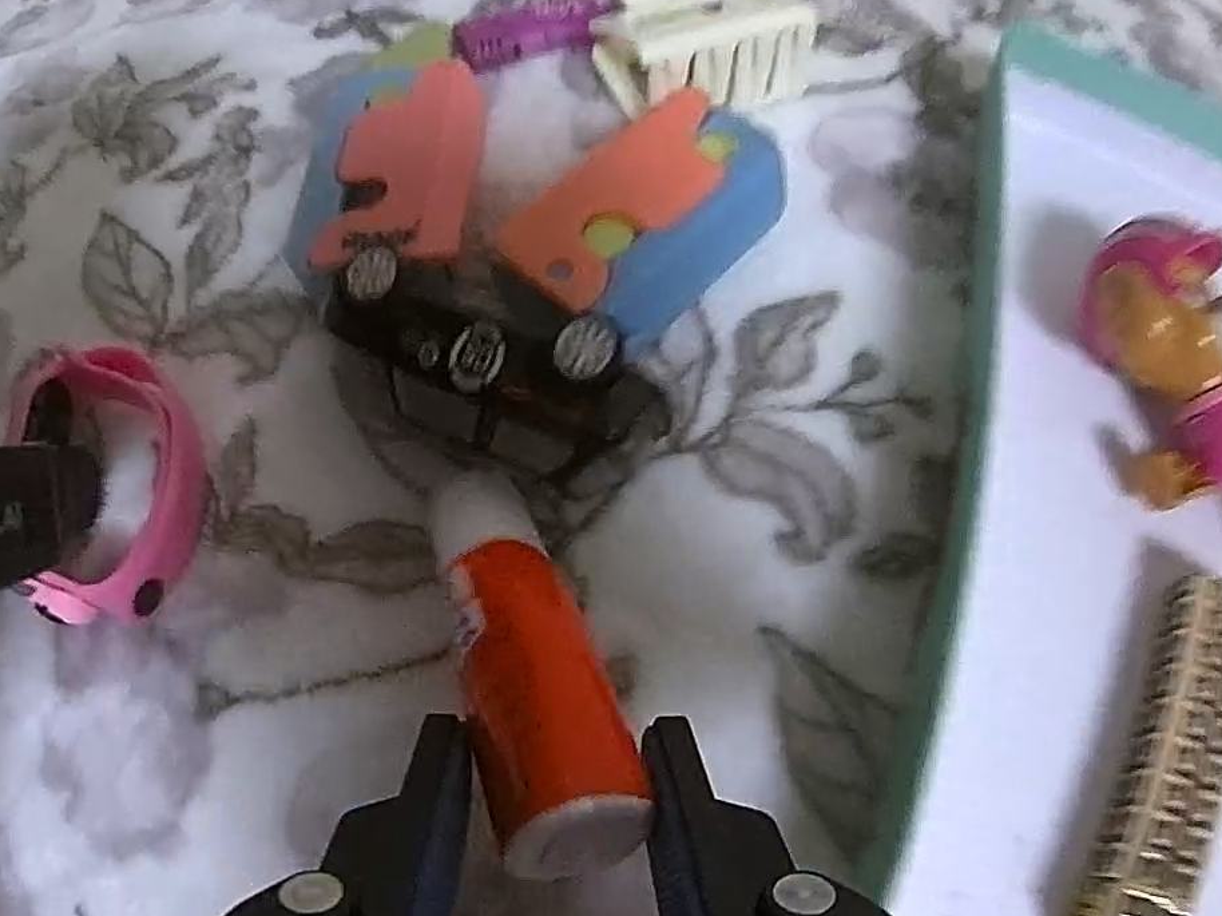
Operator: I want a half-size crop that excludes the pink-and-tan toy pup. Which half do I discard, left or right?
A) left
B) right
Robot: B)
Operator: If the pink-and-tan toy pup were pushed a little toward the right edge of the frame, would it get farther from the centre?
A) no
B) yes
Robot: B)
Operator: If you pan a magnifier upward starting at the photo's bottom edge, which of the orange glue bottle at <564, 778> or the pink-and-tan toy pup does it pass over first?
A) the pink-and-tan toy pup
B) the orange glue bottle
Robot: B)
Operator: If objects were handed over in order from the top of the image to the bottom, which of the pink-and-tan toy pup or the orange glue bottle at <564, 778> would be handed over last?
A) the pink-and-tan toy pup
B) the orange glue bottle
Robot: B)
